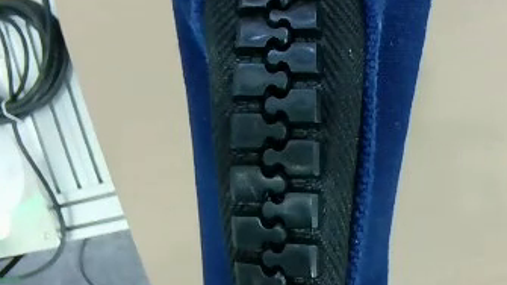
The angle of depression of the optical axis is 72°.
